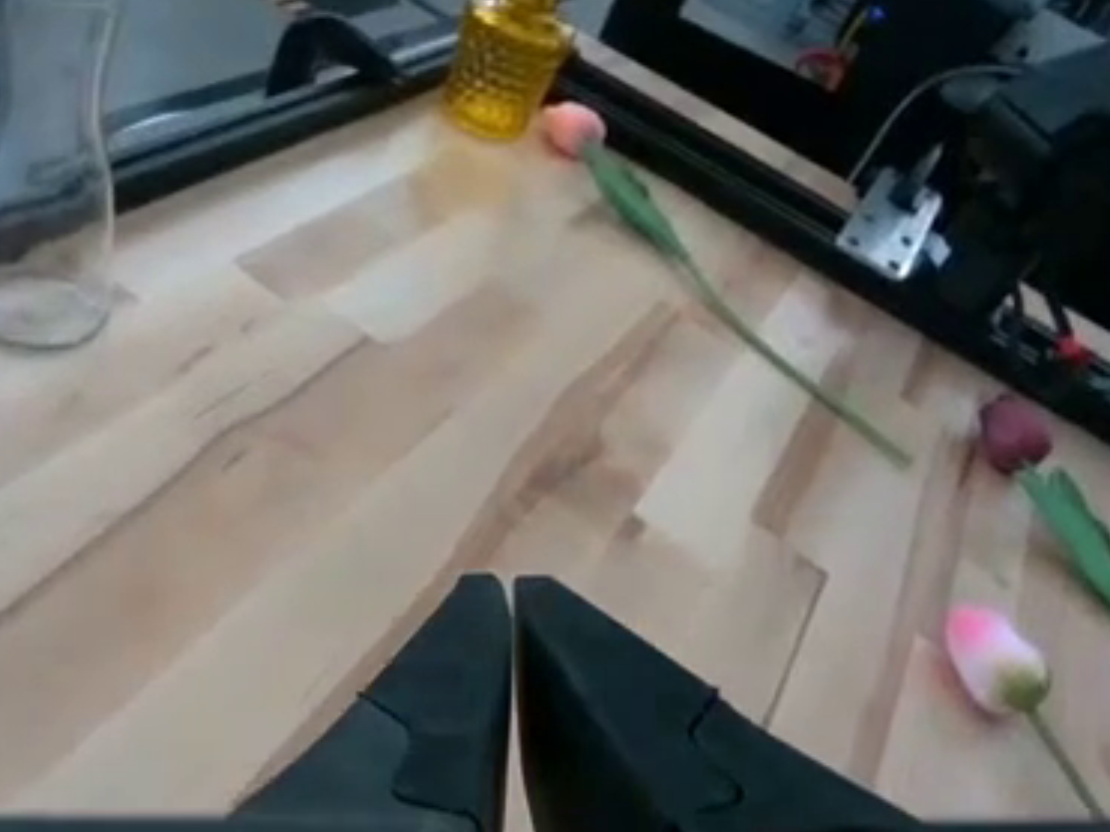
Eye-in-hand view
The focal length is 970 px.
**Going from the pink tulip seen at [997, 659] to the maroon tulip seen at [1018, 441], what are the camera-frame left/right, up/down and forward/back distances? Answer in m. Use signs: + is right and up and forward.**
[0.096, 0.090, 0.142]

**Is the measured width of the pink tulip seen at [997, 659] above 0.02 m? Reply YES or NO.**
YES

